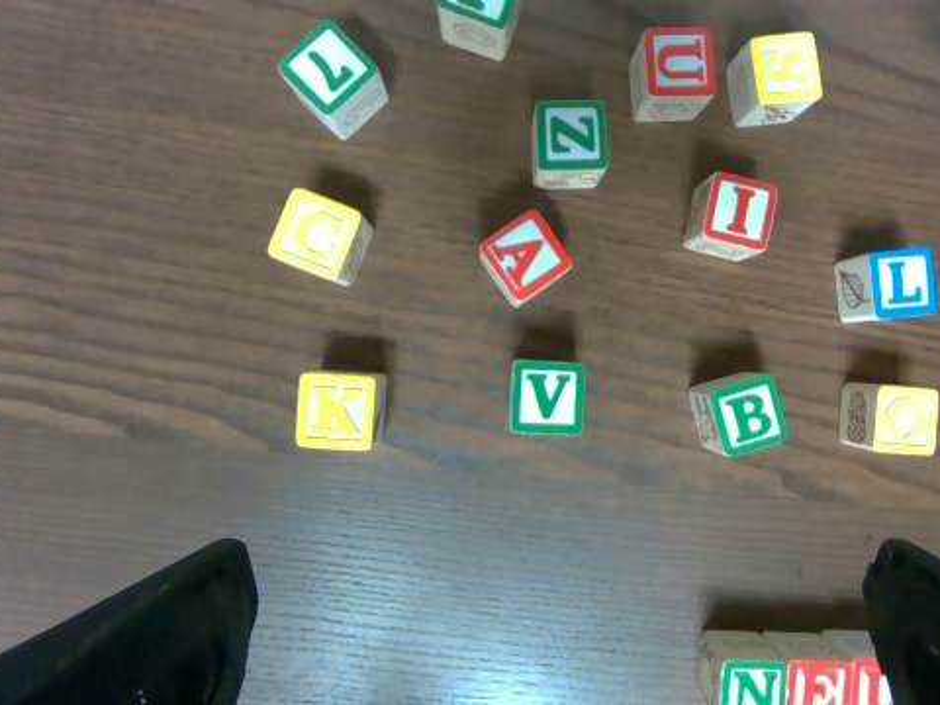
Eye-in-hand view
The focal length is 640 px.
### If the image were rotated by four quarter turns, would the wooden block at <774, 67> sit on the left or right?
right

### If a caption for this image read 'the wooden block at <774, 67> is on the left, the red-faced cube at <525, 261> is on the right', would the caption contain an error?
yes

